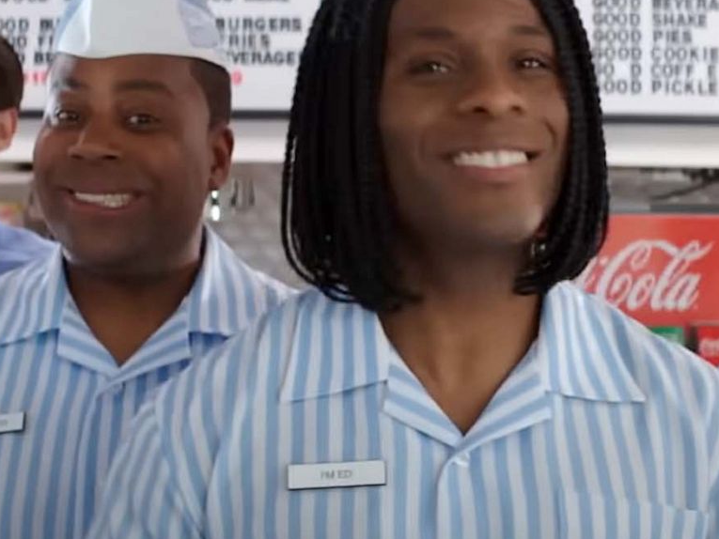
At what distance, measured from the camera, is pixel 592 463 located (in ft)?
3.24

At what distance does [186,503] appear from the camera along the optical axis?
3.21 feet

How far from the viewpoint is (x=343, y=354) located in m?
1.02

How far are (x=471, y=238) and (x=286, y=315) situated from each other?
6.9 inches

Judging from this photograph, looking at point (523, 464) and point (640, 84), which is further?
point (640, 84)

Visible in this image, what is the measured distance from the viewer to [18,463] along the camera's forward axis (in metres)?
1.30

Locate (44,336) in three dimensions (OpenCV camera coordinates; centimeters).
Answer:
(-30, 6, 135)

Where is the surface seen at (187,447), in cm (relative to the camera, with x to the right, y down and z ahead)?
(-12, 13, 99)

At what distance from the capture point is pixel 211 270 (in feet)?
4.55

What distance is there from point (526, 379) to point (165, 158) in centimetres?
46

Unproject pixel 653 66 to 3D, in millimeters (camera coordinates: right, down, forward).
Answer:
(613, -425, 2809)

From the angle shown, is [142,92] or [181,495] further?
[142,92]

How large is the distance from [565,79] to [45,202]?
558mm

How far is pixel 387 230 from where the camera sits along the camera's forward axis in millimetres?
1012

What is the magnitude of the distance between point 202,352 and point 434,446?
0.40 meters

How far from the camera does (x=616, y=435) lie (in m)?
1.00

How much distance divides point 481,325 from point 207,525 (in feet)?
0.83

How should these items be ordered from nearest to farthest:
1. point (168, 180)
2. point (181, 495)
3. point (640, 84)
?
1. point (181, 495)
2. point (168, 180)
3. point (640, 84)

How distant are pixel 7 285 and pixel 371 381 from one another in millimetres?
557

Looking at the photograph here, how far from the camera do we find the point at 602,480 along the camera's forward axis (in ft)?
3.22

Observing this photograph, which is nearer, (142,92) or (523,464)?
(523,464)

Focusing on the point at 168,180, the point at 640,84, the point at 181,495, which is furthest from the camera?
the point at 640,84

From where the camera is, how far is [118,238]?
1.31 meters
